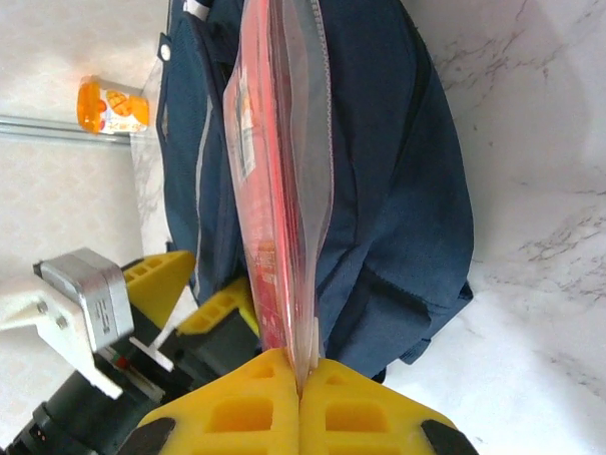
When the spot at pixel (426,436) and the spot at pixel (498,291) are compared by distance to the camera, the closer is the spot at pixel (426,436).
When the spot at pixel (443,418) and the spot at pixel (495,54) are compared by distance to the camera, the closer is the spot at pixel (443,418).
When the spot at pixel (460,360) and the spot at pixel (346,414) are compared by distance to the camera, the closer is the spot at pixel (346,414).
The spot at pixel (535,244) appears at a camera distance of 0.22 m.
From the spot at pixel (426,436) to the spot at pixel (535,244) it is 0.20 m.
